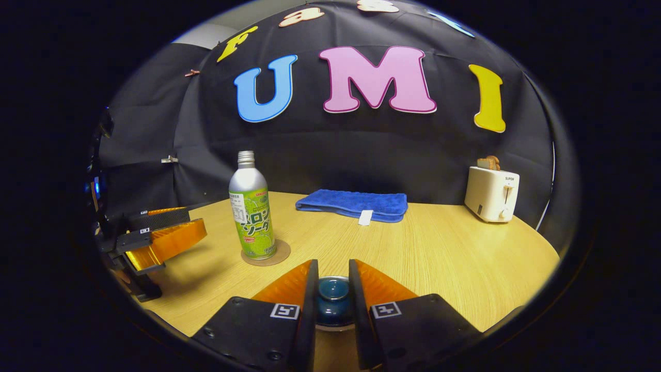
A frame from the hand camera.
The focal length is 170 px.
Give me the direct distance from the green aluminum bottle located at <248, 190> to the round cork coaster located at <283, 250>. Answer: I get 15.3 cm.
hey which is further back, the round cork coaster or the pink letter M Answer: The more distant is the pink letter M.
